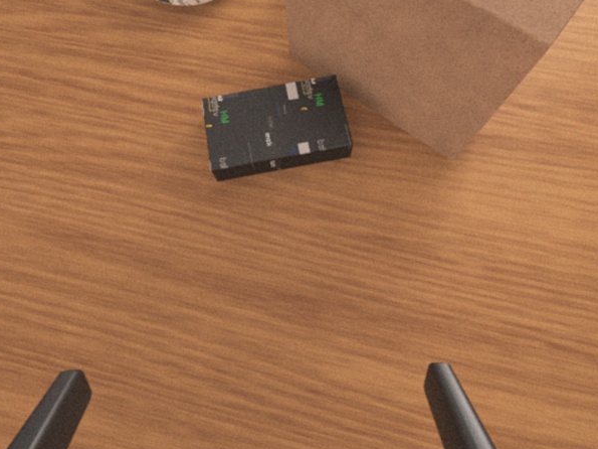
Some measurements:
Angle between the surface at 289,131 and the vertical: 90°
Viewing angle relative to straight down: 15°
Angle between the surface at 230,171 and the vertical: 1°
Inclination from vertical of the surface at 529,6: 90°
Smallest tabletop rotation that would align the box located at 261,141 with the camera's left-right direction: 11°
